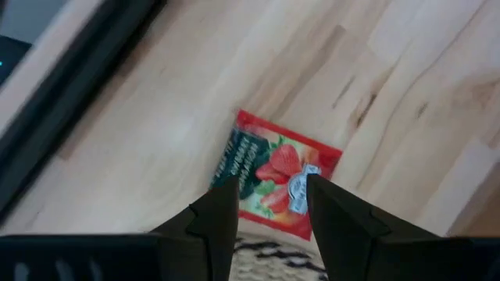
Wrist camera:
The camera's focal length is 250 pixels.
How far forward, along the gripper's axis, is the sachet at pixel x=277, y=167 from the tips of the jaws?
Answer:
5.2 cm
